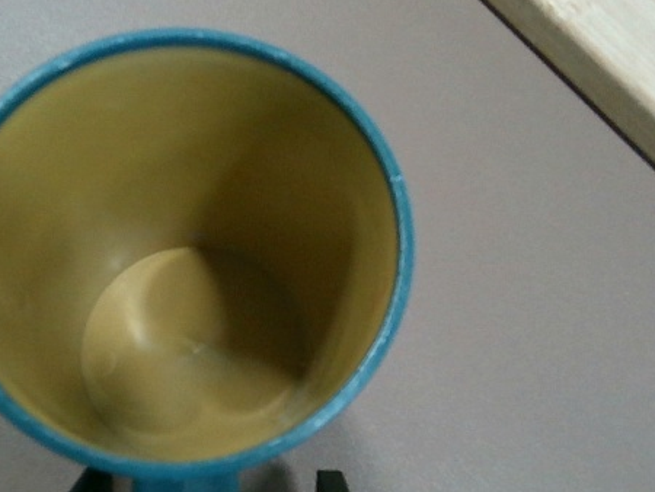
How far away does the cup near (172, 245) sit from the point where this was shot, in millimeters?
190 millimeters
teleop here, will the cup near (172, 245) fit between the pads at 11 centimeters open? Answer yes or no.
yes
